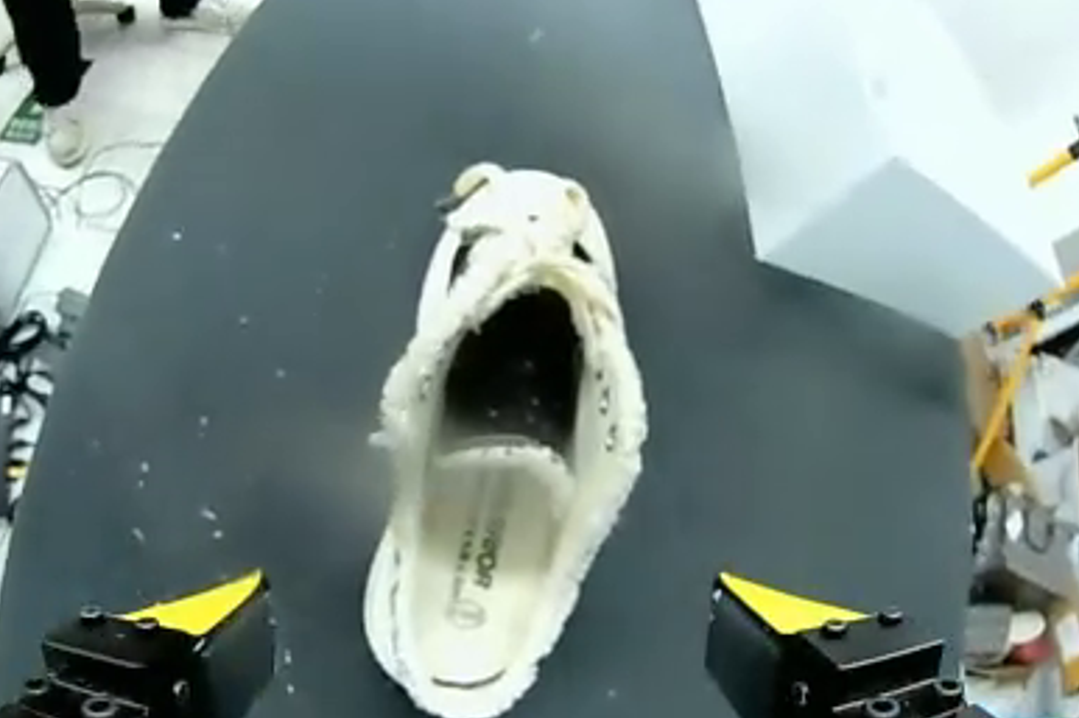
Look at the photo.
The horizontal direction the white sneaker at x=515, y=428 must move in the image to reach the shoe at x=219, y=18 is left.
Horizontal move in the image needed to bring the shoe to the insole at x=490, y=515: right.
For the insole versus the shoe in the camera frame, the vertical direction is down.
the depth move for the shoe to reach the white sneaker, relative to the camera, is closer
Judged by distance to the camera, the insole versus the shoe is closer.
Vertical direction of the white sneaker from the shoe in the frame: down
